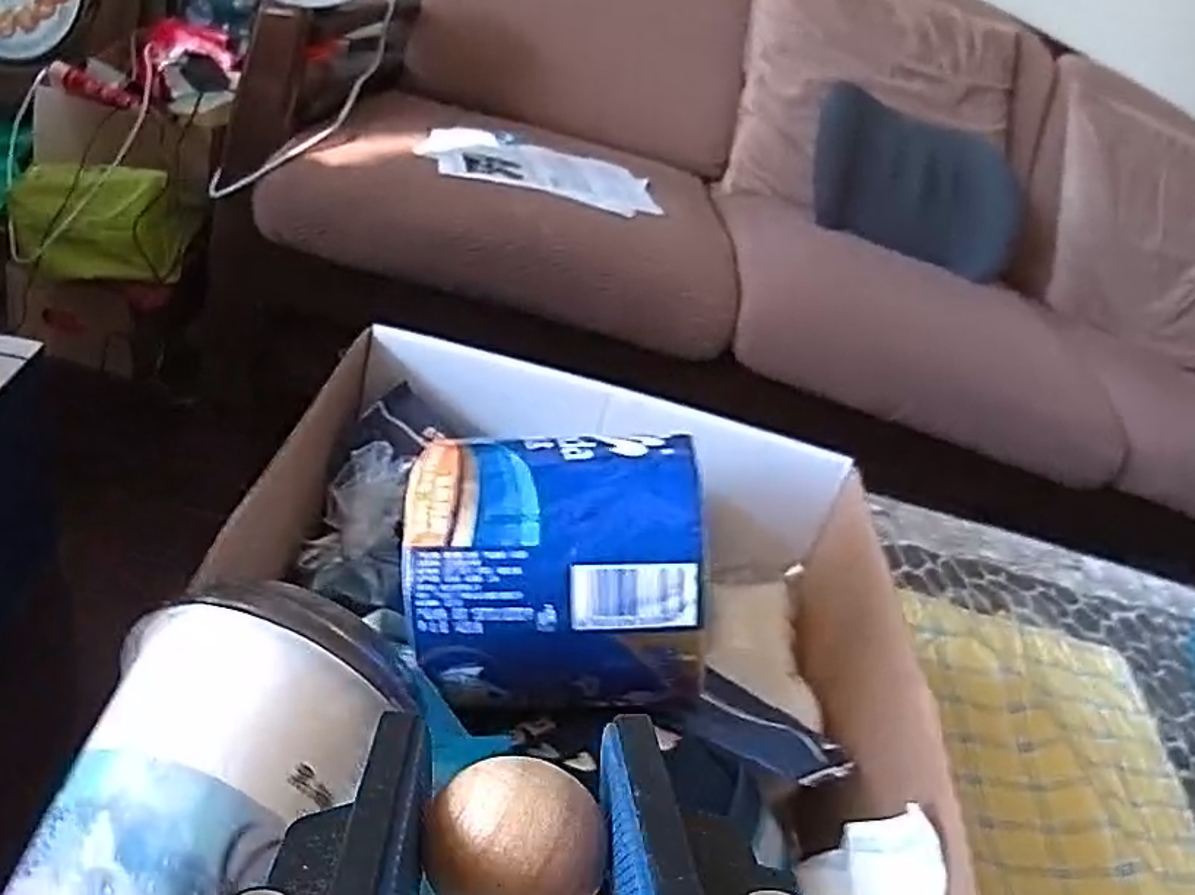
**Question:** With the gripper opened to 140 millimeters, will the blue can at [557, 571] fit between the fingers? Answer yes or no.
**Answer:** Yes

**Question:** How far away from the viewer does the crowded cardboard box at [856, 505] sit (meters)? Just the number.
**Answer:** 0.403

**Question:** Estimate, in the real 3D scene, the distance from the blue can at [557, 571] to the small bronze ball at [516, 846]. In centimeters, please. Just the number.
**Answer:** 18.7

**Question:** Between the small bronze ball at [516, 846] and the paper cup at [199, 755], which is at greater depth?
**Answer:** paper cup

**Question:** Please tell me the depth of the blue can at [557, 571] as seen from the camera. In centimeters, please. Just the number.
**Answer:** 28.5

